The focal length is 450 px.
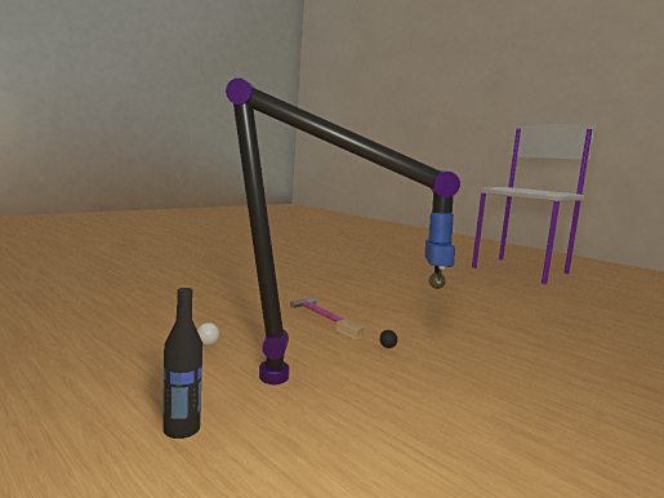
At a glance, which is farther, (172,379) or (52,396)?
(52,396)

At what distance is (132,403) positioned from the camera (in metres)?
1.018

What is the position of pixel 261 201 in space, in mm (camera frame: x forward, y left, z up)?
(1078, 174, 115)

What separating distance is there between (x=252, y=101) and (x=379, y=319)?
96.3cm

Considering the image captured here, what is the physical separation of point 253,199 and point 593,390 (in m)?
1.056

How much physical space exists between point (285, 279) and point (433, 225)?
1.133m

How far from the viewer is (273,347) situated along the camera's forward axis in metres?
1.137

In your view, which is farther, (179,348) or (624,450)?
(624,450)

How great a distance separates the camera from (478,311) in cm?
186.8

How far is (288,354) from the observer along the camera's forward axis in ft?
4.375

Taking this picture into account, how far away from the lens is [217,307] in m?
1.658

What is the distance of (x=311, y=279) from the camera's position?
2133 millimetres

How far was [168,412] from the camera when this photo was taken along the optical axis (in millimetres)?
905

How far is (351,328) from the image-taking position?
1.477 meters

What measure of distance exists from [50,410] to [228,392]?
38.3cm

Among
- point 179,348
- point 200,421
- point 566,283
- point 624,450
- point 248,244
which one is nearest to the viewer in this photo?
point 179,348

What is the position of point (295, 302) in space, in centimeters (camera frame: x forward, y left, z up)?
(171.9, 14.0, -20.3)

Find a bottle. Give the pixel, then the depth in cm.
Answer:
[182, 373], 88.5 cm
